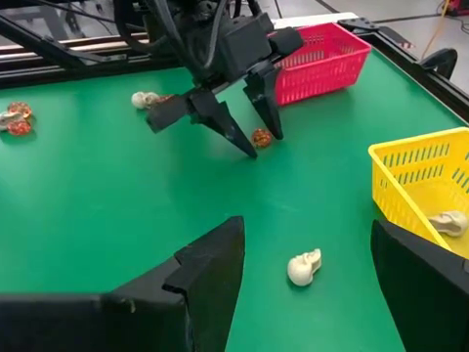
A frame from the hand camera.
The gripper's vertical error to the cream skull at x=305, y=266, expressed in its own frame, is nine centimetres down.
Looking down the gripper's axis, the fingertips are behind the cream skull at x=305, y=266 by eleven centimetres.
